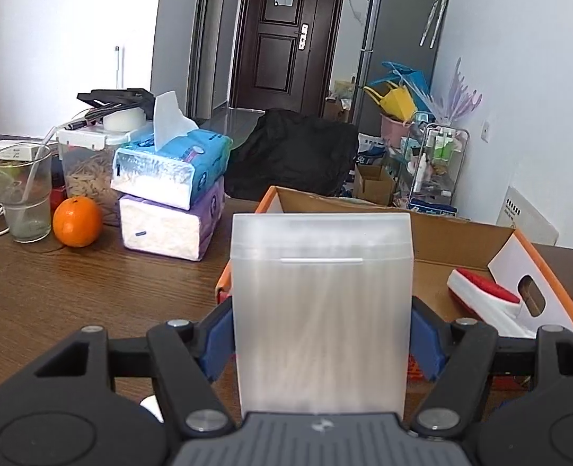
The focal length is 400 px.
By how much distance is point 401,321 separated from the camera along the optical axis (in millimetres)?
114

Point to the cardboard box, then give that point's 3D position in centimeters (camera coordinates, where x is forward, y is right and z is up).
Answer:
[459,241], at (47.3, 21.9, -1.3)

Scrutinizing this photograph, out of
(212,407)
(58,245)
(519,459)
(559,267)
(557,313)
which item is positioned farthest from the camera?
(559,267)

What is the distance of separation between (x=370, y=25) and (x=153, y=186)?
8.795ft

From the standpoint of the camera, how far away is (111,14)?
7.193 ft

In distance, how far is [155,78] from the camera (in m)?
2.488

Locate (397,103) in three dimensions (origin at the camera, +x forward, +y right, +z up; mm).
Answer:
(2375, 706, 827)

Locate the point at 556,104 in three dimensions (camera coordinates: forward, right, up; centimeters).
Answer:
(107.5, 91.8, 43.1)

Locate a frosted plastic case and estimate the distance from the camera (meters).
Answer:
[321,305], 0.115 meters

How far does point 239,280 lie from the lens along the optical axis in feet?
0.387

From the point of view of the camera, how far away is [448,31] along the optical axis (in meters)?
2.326

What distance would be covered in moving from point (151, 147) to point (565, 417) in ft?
1.365

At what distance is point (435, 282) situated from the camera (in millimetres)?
452

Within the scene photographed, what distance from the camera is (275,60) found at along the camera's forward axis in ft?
13.933

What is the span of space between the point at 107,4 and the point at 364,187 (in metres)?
2.106

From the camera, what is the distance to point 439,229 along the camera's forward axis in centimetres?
47.0

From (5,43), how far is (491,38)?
341.5cm

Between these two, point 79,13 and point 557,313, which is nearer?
point 557,313

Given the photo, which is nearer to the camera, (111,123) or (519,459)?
(519,459)
